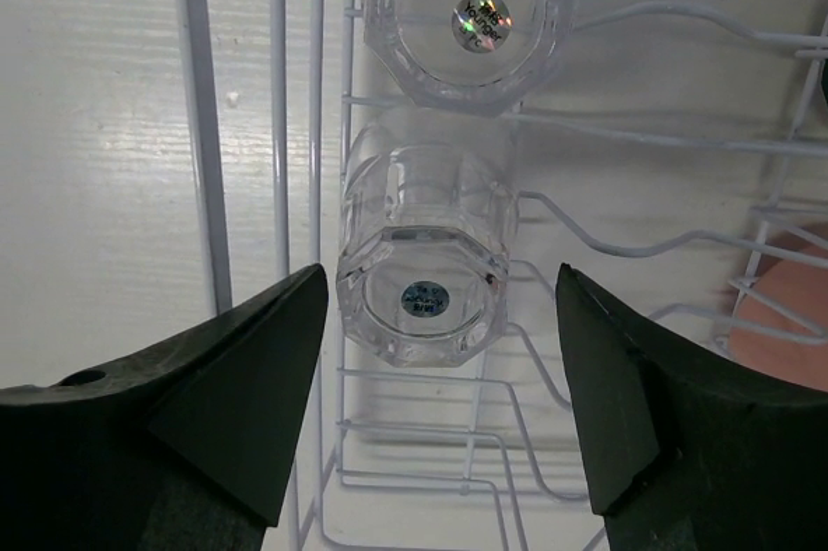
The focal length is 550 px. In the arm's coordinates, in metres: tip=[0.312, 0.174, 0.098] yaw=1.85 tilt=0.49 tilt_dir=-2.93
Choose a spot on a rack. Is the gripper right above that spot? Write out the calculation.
Rack: at (505, 491)
Going straight down, the gripper lands at: (438, 280)
Offset right in the image ≈ 0.034 m
Offset up in the image ≈ -0.188 m
Image right, in the arm's axes = (cos(yaw), sin(yaw)) = (cos(1.85), sin(1.85)) = (-0.276, 0.961)
Image up, in the arm's axes = (-sin(yaw), cos(yaw)) = (-0.961, -0.276)
Move = offset right * image right + offset up * image up = 0.034 * (-0.276, 0.961) + (-0.188) * (-0.961, -0.276) = (0.171, 0.085) m
Goal = tip + move = (0.312, 0.174) + (0.171, 0.085) = (0.483, 0.259) m
Distance to move = sqrt(0.171^2 + 0.085^2) = 0.191 m
Lined up (within 0.02 m)? 0.191 >= 0.02, so no
